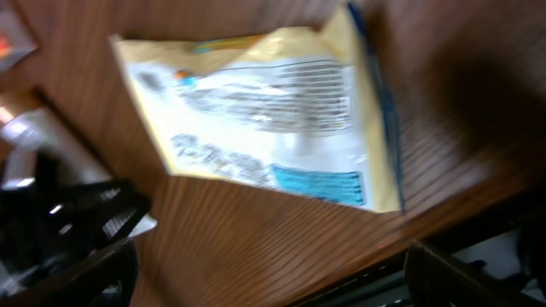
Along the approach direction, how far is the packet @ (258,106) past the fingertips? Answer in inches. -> 3.7 in
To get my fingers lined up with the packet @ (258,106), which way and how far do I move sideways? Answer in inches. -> left 0.3 in
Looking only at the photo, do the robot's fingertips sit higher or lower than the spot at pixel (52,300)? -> higher
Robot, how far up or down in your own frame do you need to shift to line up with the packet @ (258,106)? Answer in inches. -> up 1.0 in
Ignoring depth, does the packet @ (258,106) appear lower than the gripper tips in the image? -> no
